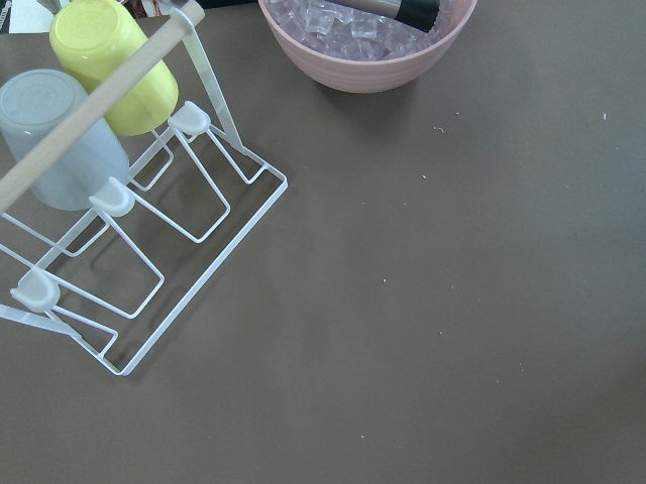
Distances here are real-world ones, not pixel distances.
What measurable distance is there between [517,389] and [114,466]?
33.4 cm

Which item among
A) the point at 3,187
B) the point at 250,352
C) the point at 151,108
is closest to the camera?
the point at 3,187

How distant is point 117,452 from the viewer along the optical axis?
381mm

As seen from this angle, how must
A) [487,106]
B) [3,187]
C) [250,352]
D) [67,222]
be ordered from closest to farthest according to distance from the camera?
[3,187] → [250,352] → [67,222] → [487,106]

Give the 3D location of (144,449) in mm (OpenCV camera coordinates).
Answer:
(-145, 166, 381)

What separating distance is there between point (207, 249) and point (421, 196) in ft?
0.68

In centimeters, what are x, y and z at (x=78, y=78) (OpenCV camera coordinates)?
(-17.0, -11.6, 32.6)

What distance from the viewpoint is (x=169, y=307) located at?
418 mm

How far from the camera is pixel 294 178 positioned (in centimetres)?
45.3

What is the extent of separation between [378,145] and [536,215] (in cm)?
16.2

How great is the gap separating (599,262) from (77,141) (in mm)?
427

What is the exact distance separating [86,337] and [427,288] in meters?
0.30

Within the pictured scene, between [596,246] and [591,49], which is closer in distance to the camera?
[596,246]

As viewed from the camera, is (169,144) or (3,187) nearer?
(3,187)

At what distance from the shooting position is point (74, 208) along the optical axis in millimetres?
356

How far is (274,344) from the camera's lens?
40.5 centimetres

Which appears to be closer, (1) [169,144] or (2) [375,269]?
(2) [375,269]

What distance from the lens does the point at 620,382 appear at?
38.8cm

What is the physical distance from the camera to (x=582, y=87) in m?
0.48

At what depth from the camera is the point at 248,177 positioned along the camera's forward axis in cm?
45.5

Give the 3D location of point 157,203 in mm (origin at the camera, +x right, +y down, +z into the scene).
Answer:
(-158, -40, 448)

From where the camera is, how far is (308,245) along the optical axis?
432 mm

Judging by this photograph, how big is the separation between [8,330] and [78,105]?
23.2 cm
